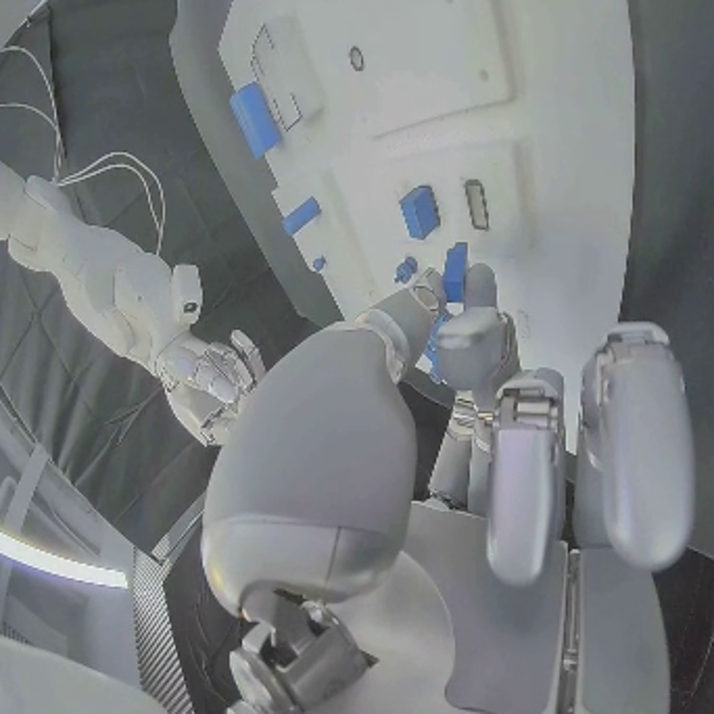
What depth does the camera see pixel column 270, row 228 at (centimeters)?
About 53.8 cm.
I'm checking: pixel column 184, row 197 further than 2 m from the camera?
No.
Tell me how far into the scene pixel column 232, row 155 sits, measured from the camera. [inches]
About 18.2 in.
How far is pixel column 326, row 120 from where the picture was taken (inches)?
About 7.8 in.
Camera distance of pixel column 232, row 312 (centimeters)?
About 123.1 cm.
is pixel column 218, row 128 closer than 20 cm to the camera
No.
